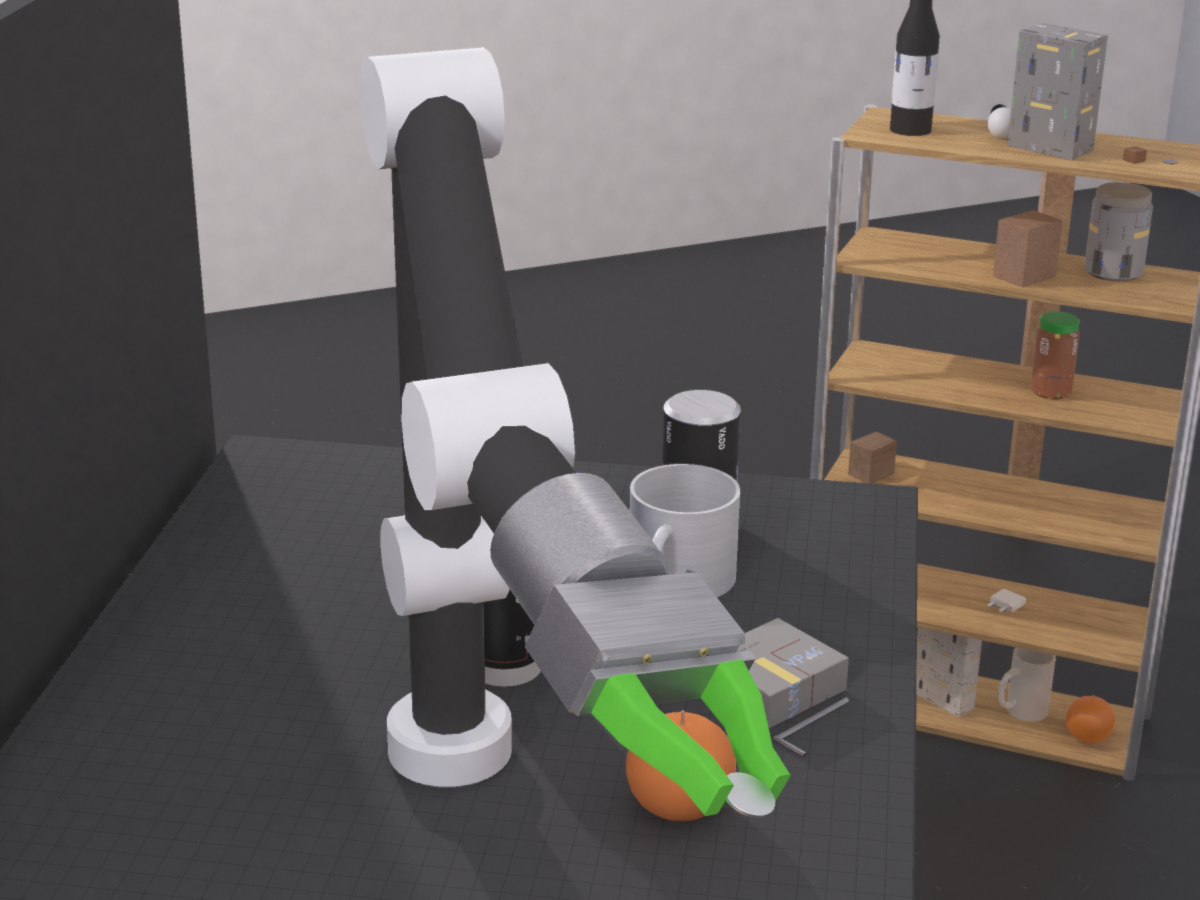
the mug at (x=691, y=531) depth (from camera): 1.59 m
farther target (the coin at (x=750, y=796), the box at (x=793, y=669)): the box
pixel (x=1009, y=752) behind pixel (x=807, y=654) (depth): 1.59 m
